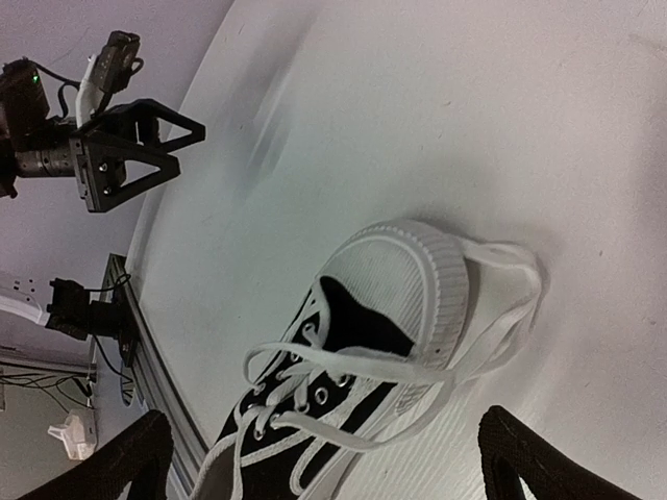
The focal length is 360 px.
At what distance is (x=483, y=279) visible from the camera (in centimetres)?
17.8

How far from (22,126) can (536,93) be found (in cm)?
41.5

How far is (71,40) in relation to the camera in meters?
0.491

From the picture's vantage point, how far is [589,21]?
146mm

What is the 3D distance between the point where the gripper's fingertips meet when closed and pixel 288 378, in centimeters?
9.7

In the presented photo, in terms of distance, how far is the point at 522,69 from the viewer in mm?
178

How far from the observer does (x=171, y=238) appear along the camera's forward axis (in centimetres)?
50.9

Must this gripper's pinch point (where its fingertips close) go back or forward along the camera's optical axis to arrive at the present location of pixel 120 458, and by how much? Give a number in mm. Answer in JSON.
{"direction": "back", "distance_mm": 31}

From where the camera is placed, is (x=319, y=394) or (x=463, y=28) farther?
(x=463, y=28)

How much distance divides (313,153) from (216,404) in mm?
264

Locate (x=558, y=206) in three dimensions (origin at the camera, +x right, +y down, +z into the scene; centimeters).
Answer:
(11.7, -2.2, 15.4)

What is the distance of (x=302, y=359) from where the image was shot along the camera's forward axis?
0.189 meters

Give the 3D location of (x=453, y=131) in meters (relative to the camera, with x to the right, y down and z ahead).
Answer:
(0.080, -0.075, 0.208)

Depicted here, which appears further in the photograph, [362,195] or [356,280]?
[362,195]

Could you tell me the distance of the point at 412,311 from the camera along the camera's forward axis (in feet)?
0.525

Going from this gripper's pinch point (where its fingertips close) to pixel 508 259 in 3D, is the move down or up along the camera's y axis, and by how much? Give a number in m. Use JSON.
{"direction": "up", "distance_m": 0.047}

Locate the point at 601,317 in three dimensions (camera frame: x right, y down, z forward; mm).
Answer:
(126, 30, 129)

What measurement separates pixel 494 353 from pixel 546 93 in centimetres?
14.8

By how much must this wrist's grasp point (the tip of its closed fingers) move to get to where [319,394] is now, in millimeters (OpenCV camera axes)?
(-6, 22, 80)

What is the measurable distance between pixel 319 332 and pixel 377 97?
183 millimetres

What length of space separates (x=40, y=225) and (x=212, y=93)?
0.453 metres

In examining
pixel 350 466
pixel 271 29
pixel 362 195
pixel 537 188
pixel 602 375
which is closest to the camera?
pixel 602 375

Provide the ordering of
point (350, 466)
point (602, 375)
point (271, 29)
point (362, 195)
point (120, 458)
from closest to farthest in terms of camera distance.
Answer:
1. point (120, 458)
2. point (602, 375)
3. point (350, 466)
4. point (362, 195)
5. point (271, 29)

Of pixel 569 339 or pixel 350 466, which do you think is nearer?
pixel 569 339

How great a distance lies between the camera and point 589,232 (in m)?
0.141

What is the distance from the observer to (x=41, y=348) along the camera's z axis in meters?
0.643

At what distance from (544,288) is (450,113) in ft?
0.409
